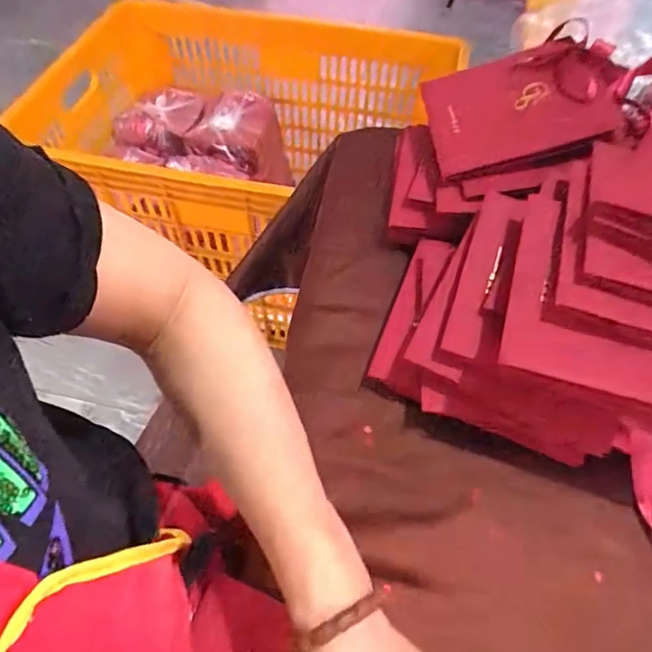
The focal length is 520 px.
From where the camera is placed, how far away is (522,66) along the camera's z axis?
0.448 m

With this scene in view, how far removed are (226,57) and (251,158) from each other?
0.283 m

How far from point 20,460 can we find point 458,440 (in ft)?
0.902

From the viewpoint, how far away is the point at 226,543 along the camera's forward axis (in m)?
0.363

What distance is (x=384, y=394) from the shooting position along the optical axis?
37.2 centimetres

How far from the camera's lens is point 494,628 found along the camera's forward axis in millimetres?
301

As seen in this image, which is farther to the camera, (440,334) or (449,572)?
(440,334)

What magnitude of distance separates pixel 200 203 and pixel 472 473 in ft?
1.780

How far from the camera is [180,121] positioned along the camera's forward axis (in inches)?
40.53

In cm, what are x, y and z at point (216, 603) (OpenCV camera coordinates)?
(-6.6, 16.7, 31.4)

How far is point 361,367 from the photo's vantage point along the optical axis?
38.5 cm

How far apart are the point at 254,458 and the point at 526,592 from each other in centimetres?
19.0

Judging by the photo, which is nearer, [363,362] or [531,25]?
[363,362]

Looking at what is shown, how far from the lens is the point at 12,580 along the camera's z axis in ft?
0.475

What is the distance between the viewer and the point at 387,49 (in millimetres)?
927

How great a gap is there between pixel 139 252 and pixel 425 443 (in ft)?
0.736

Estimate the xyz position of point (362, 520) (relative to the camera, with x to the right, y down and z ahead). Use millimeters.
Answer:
(23, 122, 326)

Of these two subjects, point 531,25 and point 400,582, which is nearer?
point 400,582

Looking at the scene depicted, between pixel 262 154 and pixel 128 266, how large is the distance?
36.82 inches

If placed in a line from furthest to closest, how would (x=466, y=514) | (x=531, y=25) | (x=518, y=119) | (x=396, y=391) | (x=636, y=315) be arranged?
1. (x=531, y=25)
2. (x=518, y=119)
3. (x=396, y=391)
4. (x=466, y=514)
5. (x=636, y=315)

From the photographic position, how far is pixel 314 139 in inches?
45.51

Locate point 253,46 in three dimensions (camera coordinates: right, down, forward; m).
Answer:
(-0.148, -0.567, 1.035)

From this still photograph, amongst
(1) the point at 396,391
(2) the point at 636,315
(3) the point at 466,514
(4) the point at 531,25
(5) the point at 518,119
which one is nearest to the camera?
(2) the point at 636,315
